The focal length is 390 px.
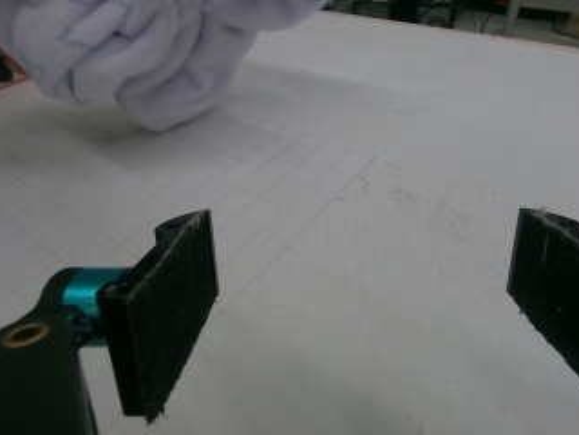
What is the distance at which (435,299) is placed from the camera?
6.74 inches

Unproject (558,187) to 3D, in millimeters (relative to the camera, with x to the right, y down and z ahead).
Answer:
(158, -18, 217)

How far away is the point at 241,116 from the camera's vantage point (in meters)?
0.316

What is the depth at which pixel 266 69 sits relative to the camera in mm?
383

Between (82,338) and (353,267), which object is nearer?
(82,338)

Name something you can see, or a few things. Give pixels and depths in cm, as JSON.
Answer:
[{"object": "cloth", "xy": [147, 55], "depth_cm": 23.8}]

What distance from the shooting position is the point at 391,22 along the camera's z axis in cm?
46.2

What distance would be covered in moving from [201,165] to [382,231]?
13.2 centimetres

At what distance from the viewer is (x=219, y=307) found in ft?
0.596

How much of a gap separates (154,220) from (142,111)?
0.311ft

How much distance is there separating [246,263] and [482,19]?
259.0 cm

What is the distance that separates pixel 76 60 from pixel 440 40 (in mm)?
346

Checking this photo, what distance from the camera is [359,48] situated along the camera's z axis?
40.7cm

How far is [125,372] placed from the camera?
6.9cm

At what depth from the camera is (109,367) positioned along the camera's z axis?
0.543 feet

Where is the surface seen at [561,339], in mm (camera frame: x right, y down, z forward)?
(57, 26, 78)

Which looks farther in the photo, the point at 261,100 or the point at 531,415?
the point at 261,100

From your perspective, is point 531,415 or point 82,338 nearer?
point 82,338
